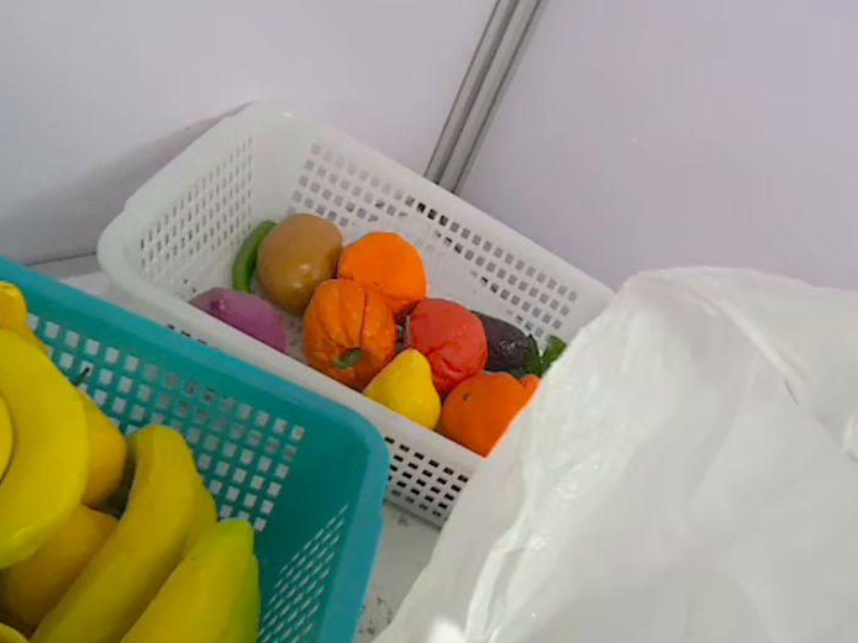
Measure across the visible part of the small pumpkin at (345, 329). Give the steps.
Physical size ≈ 6.7 cm
Edge pixels: (308, 307), (391, 358)
Apparent size = √((391 − 308)² + (358 − 307)²) = 97 px
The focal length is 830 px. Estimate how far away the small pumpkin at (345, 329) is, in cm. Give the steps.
Depth = focal length × physical size / apparent size = 830 × 6.7 / 97 = 57.3 cm
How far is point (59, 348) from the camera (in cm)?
45.1
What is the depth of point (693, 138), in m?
0.730
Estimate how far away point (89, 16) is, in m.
0.513
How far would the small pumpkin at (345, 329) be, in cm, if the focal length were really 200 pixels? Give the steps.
Depth = focal length × physical size / apparent size = 200 × 6.7 / 97 = 13.8 cm
